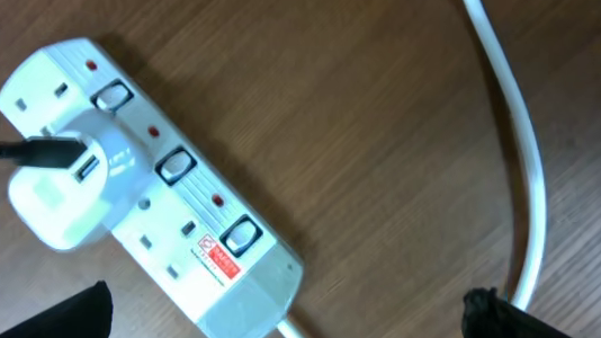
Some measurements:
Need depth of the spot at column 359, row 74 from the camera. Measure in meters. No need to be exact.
~0.23 metres
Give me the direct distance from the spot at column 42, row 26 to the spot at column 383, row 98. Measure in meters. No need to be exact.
~0.23 metres
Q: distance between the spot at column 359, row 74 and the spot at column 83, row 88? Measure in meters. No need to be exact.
~0.16 metres
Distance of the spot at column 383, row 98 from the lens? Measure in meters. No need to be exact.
~0.22 metres
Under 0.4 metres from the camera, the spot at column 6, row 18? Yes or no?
Yes
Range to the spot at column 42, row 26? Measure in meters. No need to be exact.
~0.24 metres
